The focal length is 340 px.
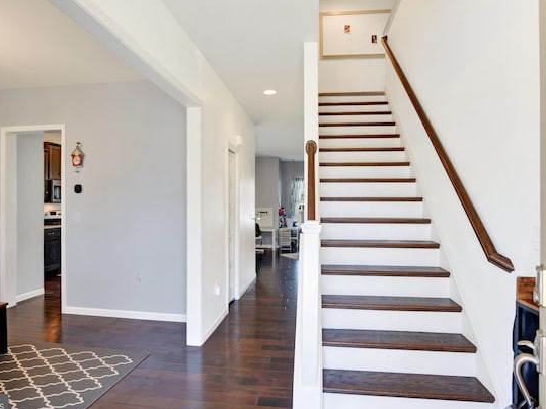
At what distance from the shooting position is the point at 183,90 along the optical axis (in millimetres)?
2743

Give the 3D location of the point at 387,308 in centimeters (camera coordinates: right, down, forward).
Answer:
(79, 71, 236)

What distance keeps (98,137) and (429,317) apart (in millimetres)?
3863

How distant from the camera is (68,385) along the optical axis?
243 centimetres

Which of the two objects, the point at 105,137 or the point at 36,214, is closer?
the point at 105,137

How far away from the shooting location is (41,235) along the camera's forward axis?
487cm

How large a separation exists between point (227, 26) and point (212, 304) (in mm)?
2660

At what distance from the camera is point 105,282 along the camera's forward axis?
156 inches

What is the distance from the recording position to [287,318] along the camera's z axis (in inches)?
156

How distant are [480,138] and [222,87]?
2.79 metres

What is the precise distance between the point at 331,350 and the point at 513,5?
214 centimetres

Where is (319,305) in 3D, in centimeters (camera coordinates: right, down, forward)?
(27, 60, 202)

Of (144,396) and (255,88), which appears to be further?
(255,88)

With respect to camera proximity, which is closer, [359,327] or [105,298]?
[359,327]

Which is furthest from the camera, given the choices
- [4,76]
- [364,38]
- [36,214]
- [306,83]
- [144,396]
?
[364,38]

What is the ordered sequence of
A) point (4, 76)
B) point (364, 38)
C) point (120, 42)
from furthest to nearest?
point (364, 38) > point (4, 76) > point (120, 42)

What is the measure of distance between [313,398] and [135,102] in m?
3.54

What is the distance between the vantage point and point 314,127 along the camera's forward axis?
10.0 feet

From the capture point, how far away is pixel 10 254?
13.9 feet

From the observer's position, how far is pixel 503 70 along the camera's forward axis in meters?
1.77

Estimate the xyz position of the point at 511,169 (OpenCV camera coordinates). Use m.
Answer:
(1.19, -0.18, 1.73)

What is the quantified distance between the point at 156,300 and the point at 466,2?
391cm

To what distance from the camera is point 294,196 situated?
1125 cm
